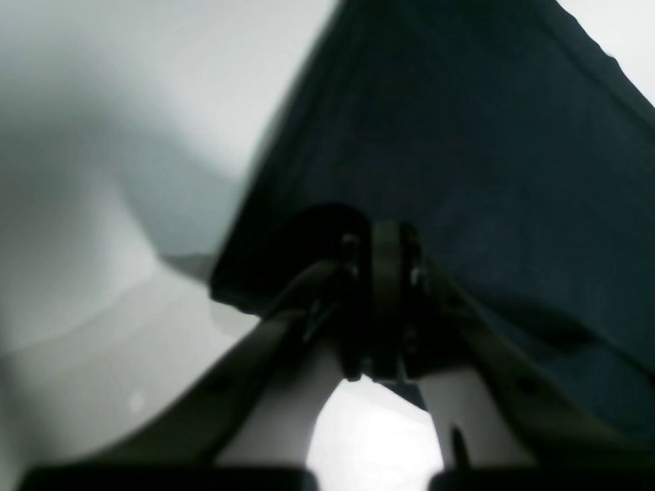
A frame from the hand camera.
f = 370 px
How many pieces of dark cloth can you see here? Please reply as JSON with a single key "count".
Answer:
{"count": 1}
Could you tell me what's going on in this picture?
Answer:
A dark gripper, blurry and close to the camera, is reaching over a piece of dark fabric spread on a pale, shiny surface.
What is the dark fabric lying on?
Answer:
A pale, glossy surface
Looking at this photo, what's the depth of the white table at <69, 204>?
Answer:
Around 16.5 cm.
